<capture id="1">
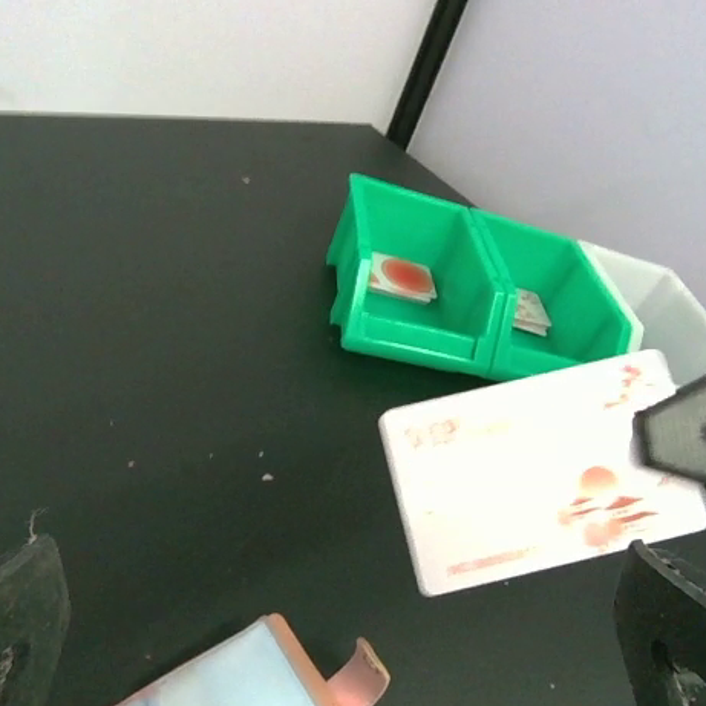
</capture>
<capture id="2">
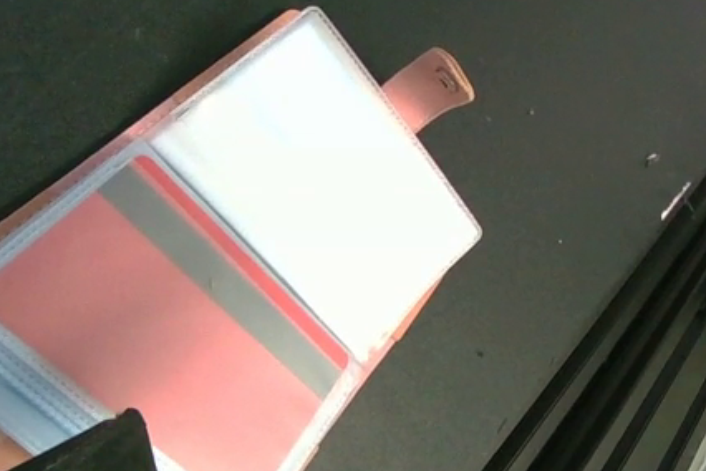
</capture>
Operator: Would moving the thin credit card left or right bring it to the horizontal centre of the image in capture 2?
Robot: right
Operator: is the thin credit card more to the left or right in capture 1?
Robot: right
